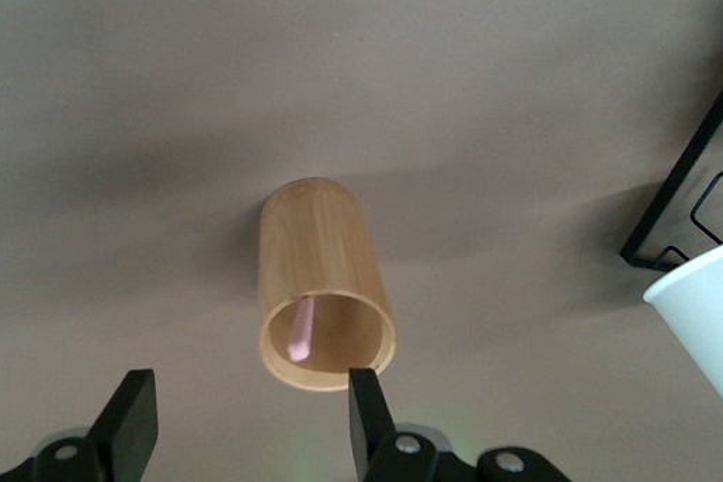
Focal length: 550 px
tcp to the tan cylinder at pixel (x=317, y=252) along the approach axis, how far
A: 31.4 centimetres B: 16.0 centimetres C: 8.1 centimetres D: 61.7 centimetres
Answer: B
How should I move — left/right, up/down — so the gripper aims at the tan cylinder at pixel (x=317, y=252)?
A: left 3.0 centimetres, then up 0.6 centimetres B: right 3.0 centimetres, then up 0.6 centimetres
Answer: B
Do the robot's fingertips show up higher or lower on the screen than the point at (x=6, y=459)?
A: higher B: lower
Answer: A
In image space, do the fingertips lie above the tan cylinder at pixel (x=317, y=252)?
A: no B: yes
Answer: A
